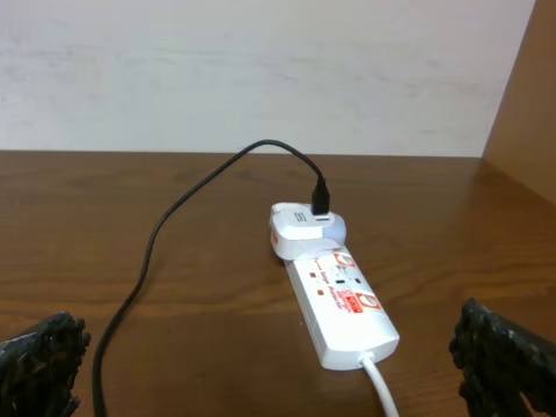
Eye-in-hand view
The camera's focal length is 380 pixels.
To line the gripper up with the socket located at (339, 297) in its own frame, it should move 7 cm to the right and 13 cm down.
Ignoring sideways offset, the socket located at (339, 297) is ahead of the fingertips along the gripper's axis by 19 cm.
